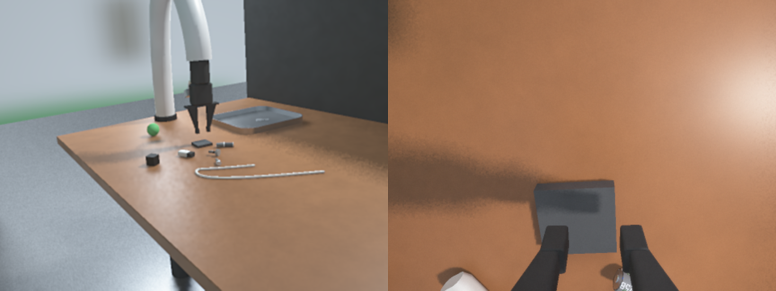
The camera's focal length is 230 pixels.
What's the camera's distance to point (566, 52)?
~4.8 inches

depth from camera for point (429, 283)
~7.2 inches

If I'm looking through this camera, how far away is the tile located at (580, 213)?
~5.6 inches

Could you estimate how far point (410, 88) is from the camera?
~5.3 inches

